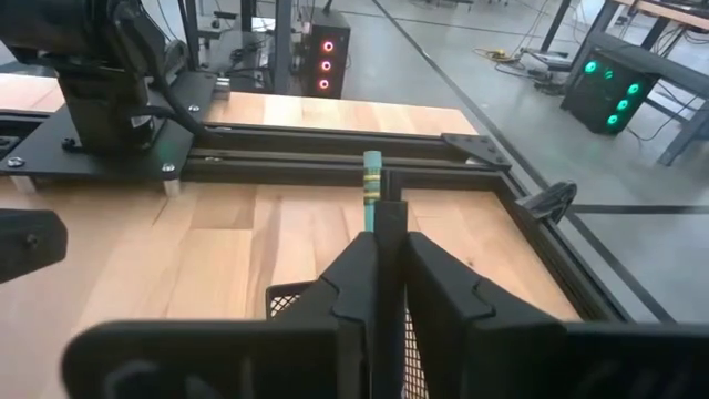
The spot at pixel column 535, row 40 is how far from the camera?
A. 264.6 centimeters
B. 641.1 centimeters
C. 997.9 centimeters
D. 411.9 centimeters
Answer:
D.
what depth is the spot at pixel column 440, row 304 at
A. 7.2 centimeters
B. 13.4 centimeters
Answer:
A.
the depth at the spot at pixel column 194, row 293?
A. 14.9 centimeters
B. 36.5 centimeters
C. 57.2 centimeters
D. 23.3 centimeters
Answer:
D.
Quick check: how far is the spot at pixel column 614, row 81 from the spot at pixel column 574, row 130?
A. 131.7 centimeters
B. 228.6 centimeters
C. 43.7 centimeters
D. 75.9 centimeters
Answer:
C.
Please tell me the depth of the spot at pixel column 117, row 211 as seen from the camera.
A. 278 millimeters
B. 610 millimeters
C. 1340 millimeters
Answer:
A.
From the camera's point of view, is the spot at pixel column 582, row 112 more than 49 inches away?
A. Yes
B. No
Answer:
A.
